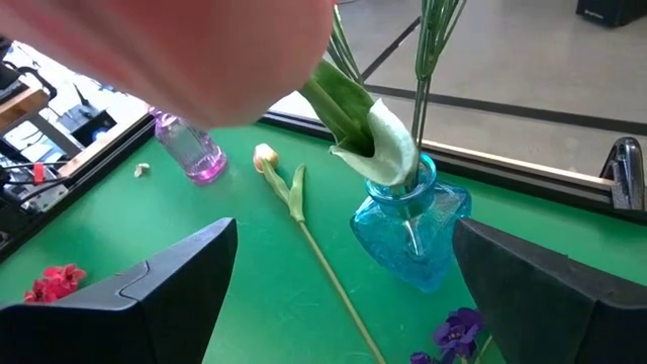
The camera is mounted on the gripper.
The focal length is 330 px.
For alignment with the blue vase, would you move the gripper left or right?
right
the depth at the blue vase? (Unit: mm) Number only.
219
